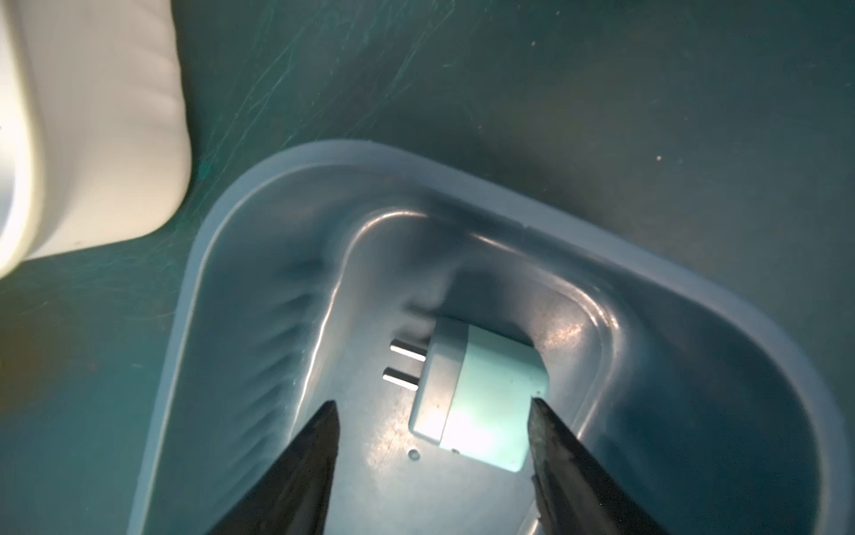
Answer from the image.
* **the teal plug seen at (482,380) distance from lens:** 114 mm
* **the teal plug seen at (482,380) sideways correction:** 16 mm to the right
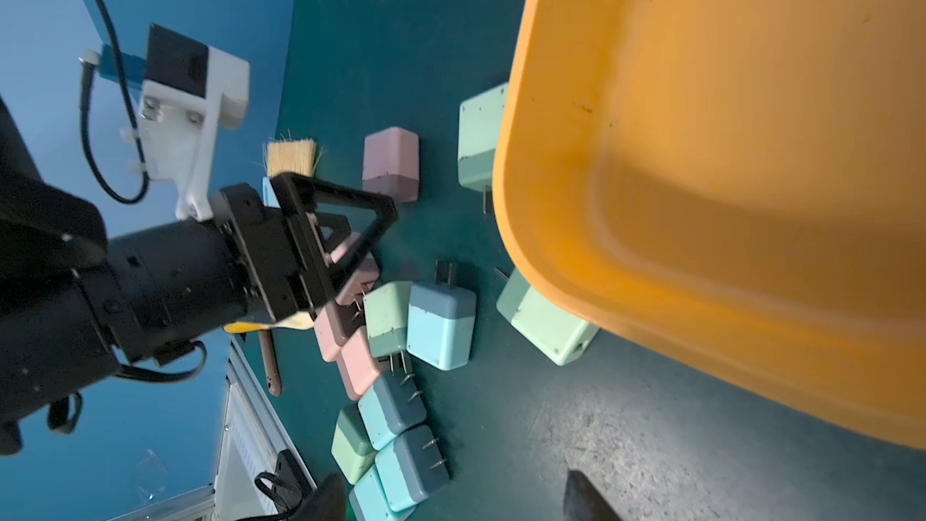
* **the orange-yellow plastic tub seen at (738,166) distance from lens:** 149 mm
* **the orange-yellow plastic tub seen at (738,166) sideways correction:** 111 mm to the right
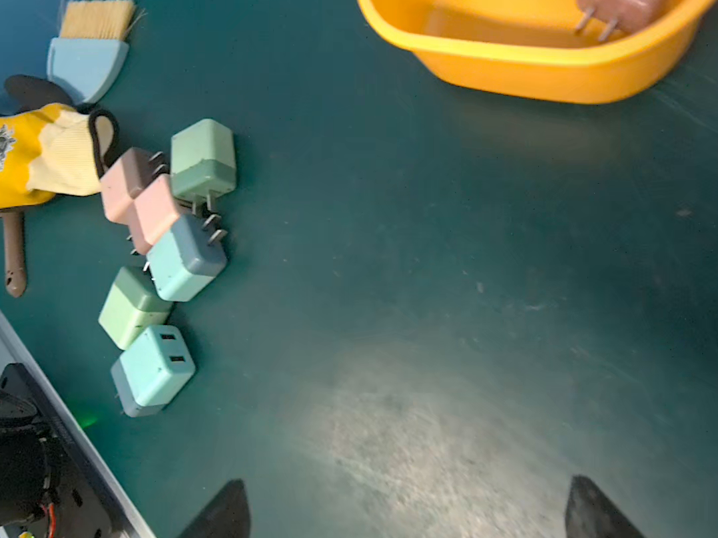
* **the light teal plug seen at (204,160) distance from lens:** 313 mm
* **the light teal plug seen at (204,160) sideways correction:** 141 mm to the left
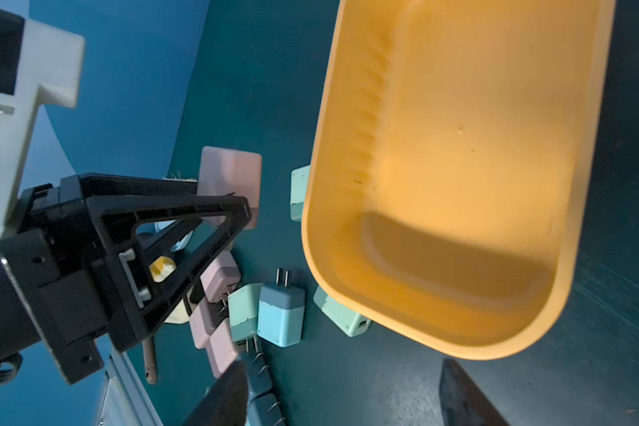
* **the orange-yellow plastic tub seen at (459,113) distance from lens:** 244 mm
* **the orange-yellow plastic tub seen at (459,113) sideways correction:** 85 mm to the right
